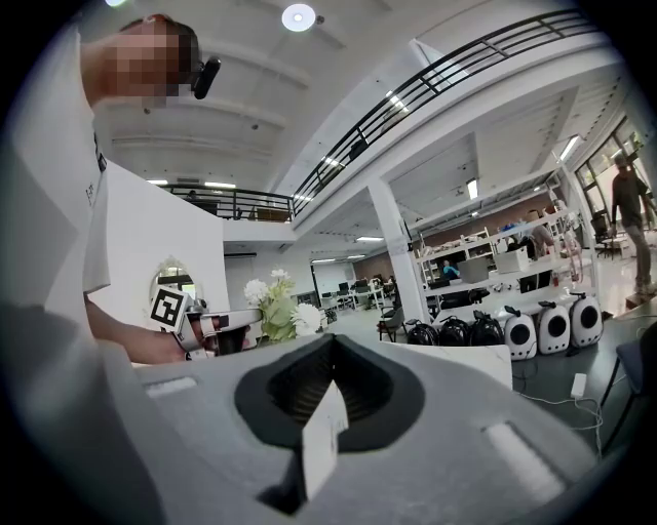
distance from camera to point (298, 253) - 5.21 m
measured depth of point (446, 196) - 2.98 m
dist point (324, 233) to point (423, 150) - 2.94 m
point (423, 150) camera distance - 1.48 m
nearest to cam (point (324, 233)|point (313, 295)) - point (324, 233)
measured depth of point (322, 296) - 5.50 m
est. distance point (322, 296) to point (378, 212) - 4.11 m
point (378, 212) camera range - 2.01 m
